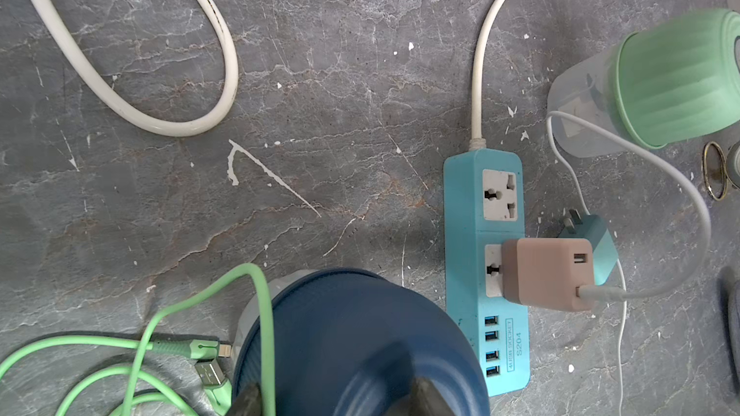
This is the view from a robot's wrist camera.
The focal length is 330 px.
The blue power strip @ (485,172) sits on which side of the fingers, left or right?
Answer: The answer is right.
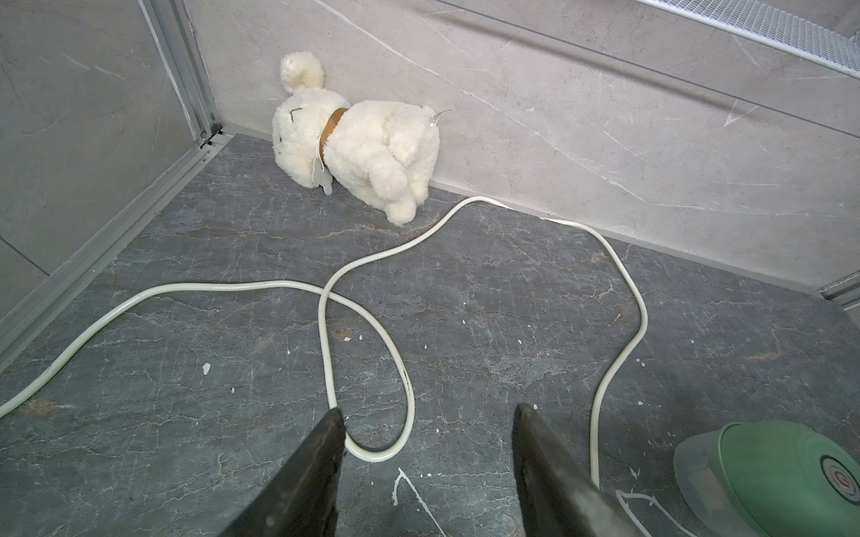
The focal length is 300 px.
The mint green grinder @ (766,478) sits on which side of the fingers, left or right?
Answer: The answer is right.
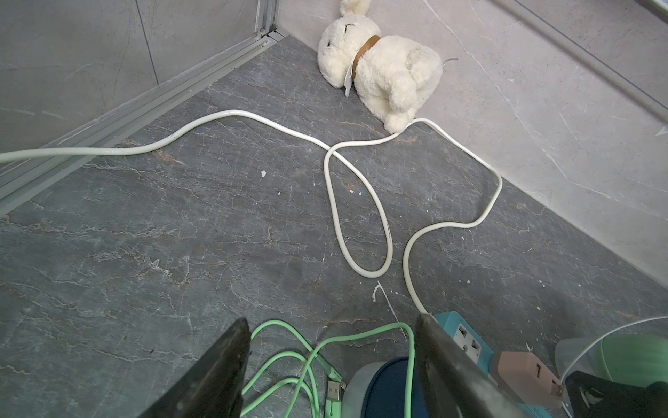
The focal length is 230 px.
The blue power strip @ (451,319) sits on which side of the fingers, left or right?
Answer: The answer is right.
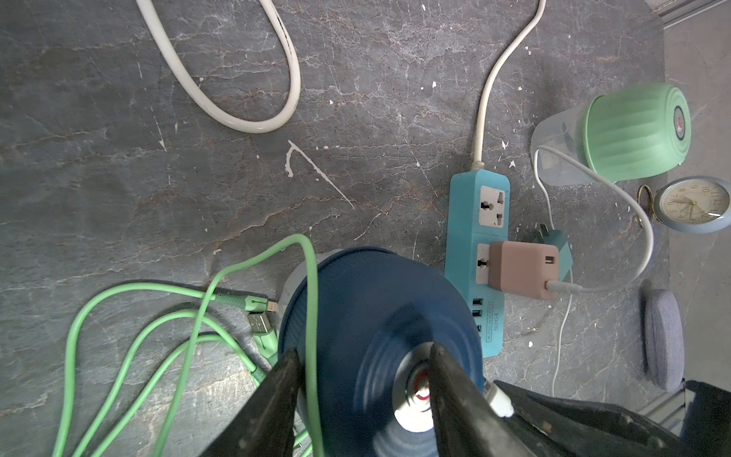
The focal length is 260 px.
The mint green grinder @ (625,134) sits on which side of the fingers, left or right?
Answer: The answer is right.
